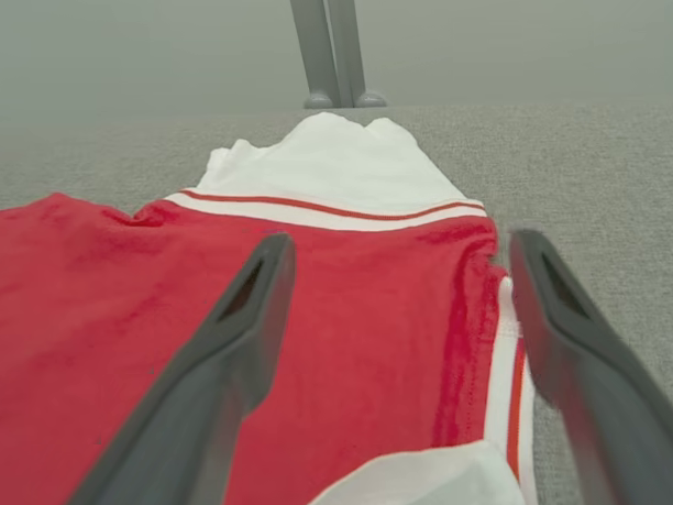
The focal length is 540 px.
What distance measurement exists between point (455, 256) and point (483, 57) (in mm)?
464

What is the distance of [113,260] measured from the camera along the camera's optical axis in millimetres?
267

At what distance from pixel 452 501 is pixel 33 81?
32.26 inches

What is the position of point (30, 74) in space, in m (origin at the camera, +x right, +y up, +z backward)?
(-0.418, 0.244, -0.754)

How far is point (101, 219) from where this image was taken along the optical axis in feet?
0.905

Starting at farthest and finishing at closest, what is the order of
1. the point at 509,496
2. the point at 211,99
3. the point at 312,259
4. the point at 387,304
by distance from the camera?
the point at 211,99 > the point at 312,259 > the point at 387,304 > the point at 509,496

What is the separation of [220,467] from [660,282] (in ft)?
0.658

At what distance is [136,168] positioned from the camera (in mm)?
344

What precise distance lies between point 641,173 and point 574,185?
1.48 inches

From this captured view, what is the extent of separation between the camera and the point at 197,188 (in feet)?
0.956

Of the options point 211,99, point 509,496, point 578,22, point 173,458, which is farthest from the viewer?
point 211,99

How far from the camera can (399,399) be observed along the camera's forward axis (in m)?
0.186

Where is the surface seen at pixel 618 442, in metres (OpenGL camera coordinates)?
(0.035, -0.023, -0.066)

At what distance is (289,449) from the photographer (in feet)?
0.604

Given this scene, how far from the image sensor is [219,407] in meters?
0.078

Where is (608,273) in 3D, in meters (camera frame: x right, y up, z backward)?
(0.114, -0.009, -0.219)

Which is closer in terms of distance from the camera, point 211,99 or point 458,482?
point 458,482

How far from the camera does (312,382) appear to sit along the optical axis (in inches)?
7.91

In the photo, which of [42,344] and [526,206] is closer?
[42,344]

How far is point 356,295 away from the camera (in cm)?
22.6

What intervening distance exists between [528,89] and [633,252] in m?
0.458

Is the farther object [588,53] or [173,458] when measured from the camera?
[588,53]

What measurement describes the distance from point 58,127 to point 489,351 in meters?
0.370
